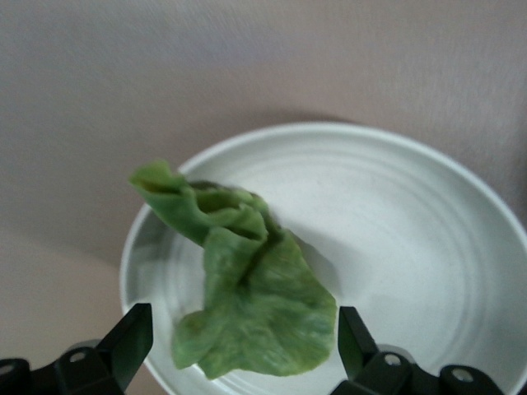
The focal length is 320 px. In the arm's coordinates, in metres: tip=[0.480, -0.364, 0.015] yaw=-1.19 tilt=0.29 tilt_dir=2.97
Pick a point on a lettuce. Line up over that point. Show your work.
Lettuce: at (248, 304)
Going straight down, the gripper lands at: (246, 321)
Gap right in the picture ≈ 0.002 m
Gap up in the picture ≈ 0.016 m
Picture right, in the arm's axes = (cos(yaw), sin(yaw)) = (cos(-1.19), sin(-1.19)) = (0.372, -0.928)
Picture up, in the arm's axes = (-sin(yaw), cos(yaw)) = (0.928, 0.372)
Move = gap right * picture right + gap up * picture up = 0.002 * (0.372, -0.928) + 0.016 * (0.928, 0.372) = (0.016, 0.004) m
New position = tip + move = (0.480, -0.364) + (0.016, 0.004) = (0.496, -0.360) m
Distance to move = sqrt(0.016^2 + 0.004^2) = 0.016 m
Lined up before moving (within 0.02 m)? 0.016 < 0.02, so yes
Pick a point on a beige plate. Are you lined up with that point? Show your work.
Beige plate: at (412, 214)
Going straight down, the gripper lands at: (246, 321)
Gap right in the picture ≈ 0.075 m
Gap up in the picture ≈ 0.059 m
Picture right, in the arm's axes = (cos(yaw), sin(yaw)) = (cos(-1.19), sin(-1.19)) = (0.372, -0.928)
Picture up, in the arm's axes = (-sin(yaw), cos(yaw)) = (0.928, 0.372)
Move = gap right * picture right + gap up * picture up = 0.075 * (0.372, -0.928) + 0.059 * (0.928, 0.372) = (0.083, -0.048) m
New position = tip + move = (0.480, -0.364) + (0.083, -0.048) = (0.563, -0.412) m
Distance to move = sqrt(0.083^2 + (-0.048)^2) = 0.096 m
Lined up (within 0.02 m)? 0.096 >= 0.02, so no
